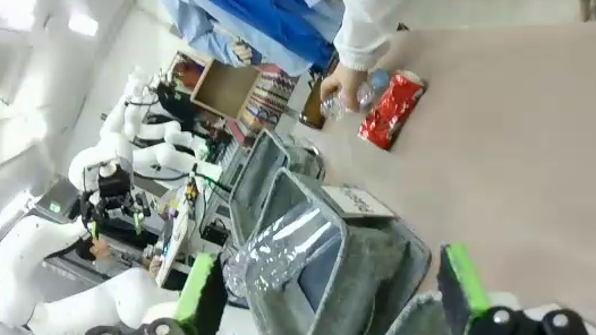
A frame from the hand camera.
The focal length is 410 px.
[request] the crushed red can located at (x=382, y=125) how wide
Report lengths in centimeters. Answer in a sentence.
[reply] The span of the crushed red can located at (x=382, y=125) from edge to edge is 4.9 centimeters.
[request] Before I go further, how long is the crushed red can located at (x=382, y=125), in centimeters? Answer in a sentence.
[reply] At its longest, the crushed red can located at (x=382, y=125) measures roughly 12.1 centimeters.
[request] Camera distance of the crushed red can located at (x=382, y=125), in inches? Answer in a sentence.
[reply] The range from the camera to the crushed red can located at (x=382, y=125) is 24.3 inches.
